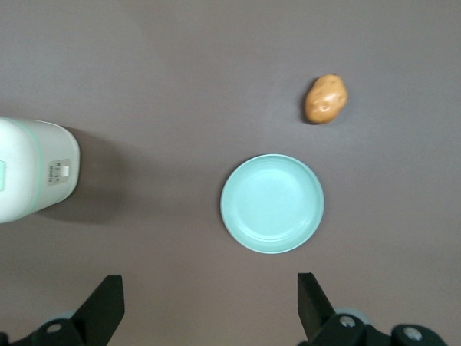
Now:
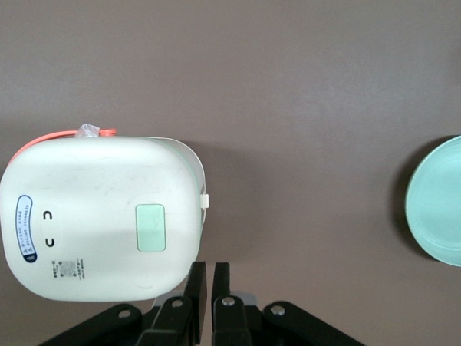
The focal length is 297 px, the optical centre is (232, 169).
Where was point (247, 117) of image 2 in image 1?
[119, 118]
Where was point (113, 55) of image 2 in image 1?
[28, 58]
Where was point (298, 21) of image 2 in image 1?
[163, 55]
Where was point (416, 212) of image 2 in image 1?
[232, 208]
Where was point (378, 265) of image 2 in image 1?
[204, 243]
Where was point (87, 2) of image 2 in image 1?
[14, 16]
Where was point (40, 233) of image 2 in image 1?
out of view
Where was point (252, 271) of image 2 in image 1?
[110, 233]
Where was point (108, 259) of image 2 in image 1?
out of view
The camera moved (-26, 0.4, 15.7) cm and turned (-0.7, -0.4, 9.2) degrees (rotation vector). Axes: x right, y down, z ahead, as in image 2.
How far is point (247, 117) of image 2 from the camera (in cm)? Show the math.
Match in image 1: (119, 118)
Lens distortion: small
Without the rotation = (119, 118) rotated by (0.7, 0.4, -9.2) degrees = (114, 133)
Disparity in x = 114 - 247 = -133 px
Pixels from centre = 114 - 232 = -118 px
Depth = (focal length * move right - pixels from centre * move ahead) / disparity = (297 * (-26) - (-118) * 15.7) / (-133) = (-7722 - (-1852.6)) / (-133) = -5869.4 / (-133) = 44.1 cm
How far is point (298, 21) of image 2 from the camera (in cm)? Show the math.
Match in image 1: (163, 55)
Lens distortion: small
Without the rotation = (163, 55) rotated by (0.7, 0.4, -9.2) degrees = (147, 63)
Disparity in x = 147 - 298 = -151 px
Pixels from centre = 147 - 232 = -85 px
Depth = (focal length * move right - pixels from centre * move ahead) / disparity = (297 * (-26) - (-85) * 15.7) / (-151) = (-7722 - (-1334.5)) / (-151) = -6387.5 / (-151) = 42.3 cm
